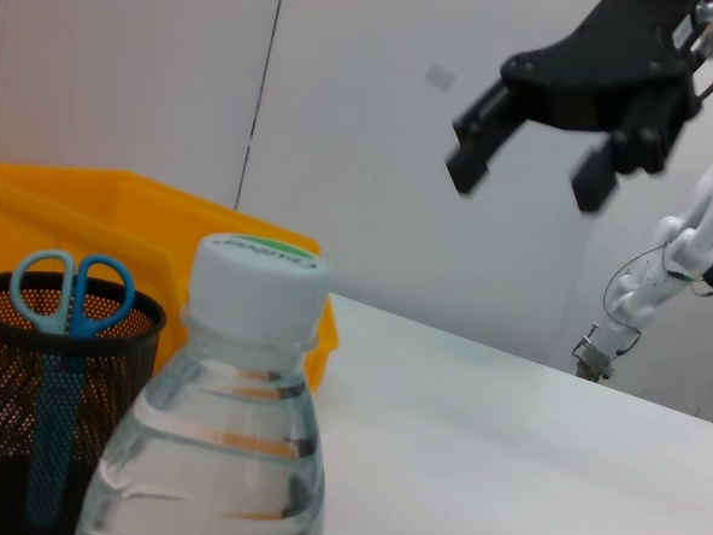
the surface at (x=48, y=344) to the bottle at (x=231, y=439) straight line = 14.3 cm
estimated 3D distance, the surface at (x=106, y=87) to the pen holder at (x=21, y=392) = 36.4 cm
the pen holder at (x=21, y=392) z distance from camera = 28.6 cm
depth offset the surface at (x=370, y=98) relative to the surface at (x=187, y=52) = 14.5 cm
